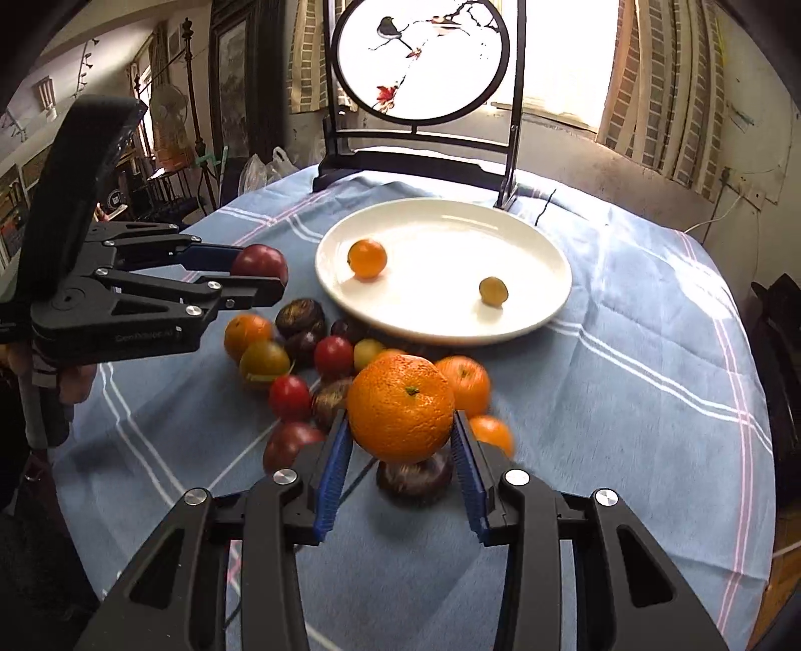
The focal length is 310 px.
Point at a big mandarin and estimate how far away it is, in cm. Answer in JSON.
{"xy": [399, 401], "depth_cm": 10.7}
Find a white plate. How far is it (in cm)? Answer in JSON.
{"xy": [443, 247], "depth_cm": 34.2}
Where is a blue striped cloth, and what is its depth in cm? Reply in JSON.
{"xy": [638, 394], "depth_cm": 20.5}
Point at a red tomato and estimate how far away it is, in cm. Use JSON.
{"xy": [290, 398], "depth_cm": 18.6}
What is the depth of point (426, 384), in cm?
11.3
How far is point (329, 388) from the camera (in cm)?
19.9
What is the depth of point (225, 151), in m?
1.353
